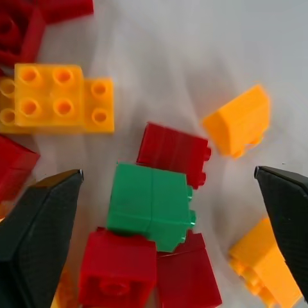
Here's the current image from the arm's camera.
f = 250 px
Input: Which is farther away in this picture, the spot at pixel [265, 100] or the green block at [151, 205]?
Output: The spot at pixel [265, 100]
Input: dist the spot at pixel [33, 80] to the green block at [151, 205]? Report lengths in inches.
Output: Around 2.8 inches
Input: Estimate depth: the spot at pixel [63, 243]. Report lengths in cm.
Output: Around 8.6 centimeters
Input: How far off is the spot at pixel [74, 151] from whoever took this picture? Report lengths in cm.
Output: Around 13.0 centimeters
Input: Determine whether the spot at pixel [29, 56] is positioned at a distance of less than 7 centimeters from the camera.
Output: No
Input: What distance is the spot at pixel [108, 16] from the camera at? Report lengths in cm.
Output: Around 14.1 centimeters
